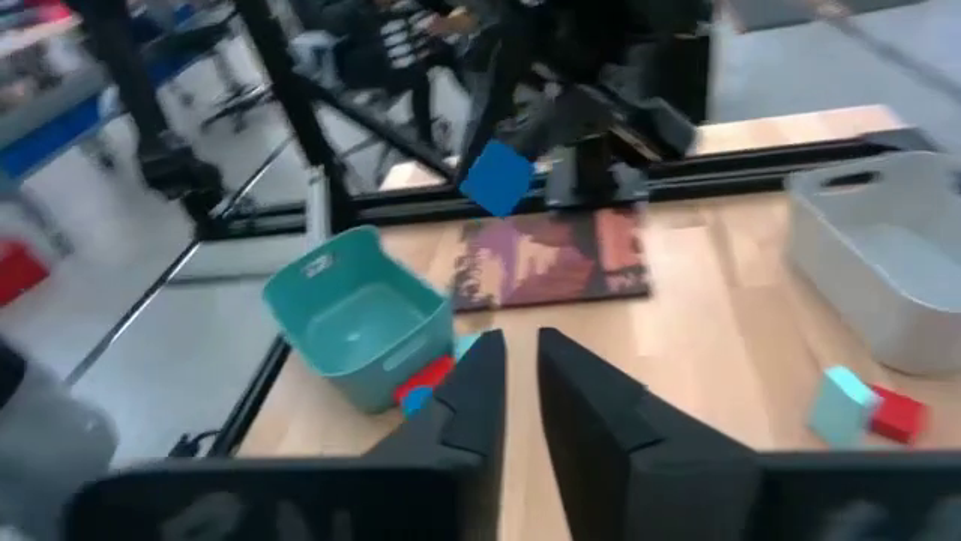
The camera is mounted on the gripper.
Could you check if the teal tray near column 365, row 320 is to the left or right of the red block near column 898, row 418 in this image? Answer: left
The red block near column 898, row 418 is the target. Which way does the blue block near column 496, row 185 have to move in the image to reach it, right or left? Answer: right
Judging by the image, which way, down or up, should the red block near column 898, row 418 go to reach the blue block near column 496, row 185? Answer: up
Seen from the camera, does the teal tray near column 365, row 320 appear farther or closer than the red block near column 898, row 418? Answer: farther
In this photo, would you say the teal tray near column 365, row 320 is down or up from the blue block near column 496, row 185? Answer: down
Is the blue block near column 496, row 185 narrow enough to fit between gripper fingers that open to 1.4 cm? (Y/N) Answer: N
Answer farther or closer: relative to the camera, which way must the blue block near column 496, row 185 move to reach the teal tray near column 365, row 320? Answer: farther
